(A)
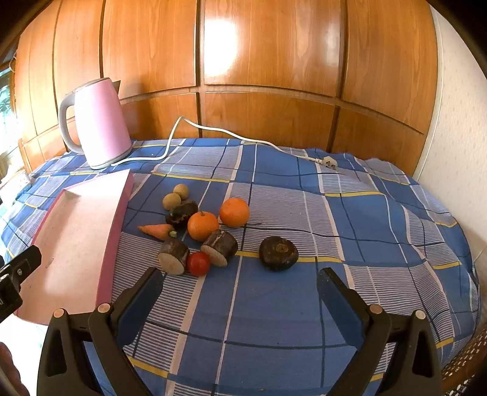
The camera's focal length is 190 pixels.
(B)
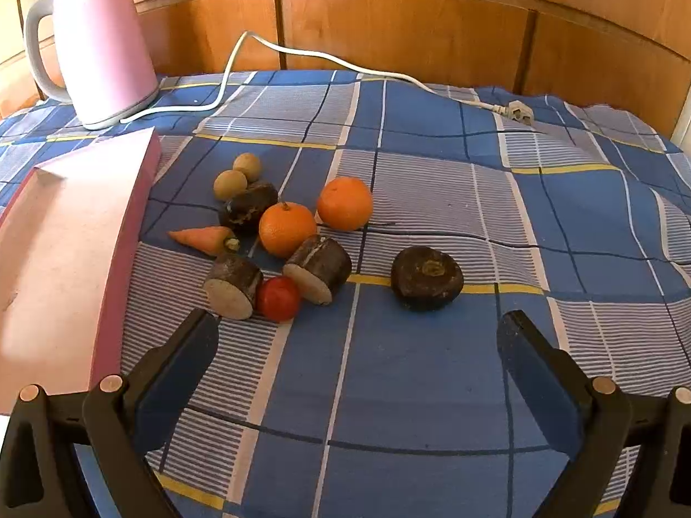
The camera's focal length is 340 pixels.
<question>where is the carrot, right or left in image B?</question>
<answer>Left.</answer>
